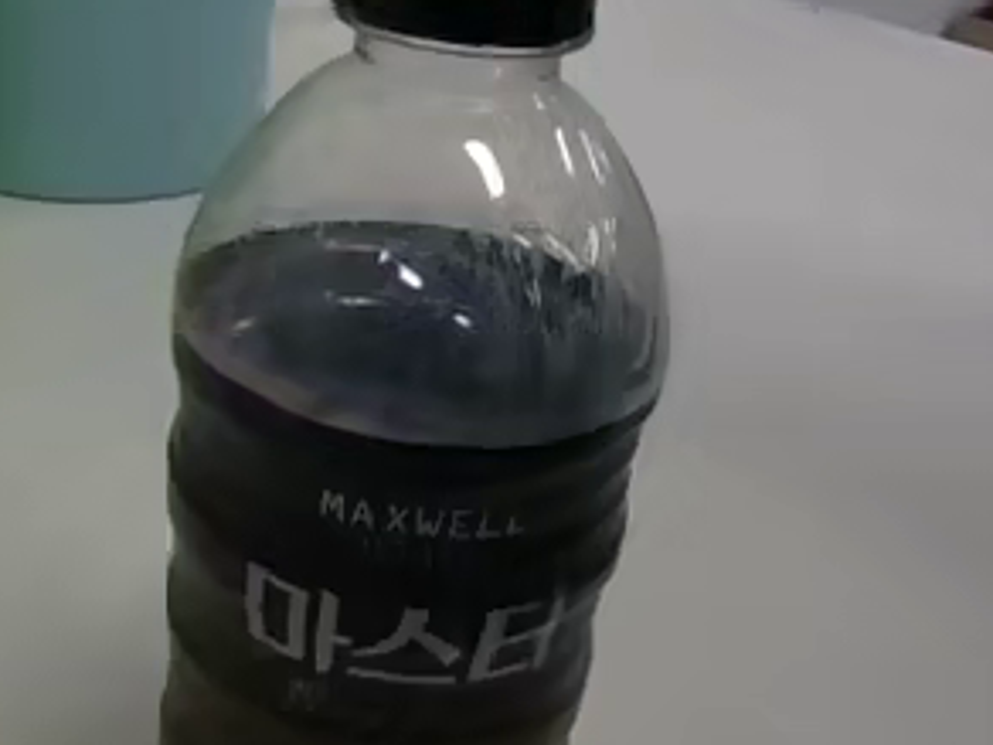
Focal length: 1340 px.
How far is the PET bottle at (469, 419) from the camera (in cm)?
18.0
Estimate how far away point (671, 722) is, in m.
0.293
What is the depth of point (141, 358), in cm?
41.6
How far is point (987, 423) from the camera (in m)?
0.420
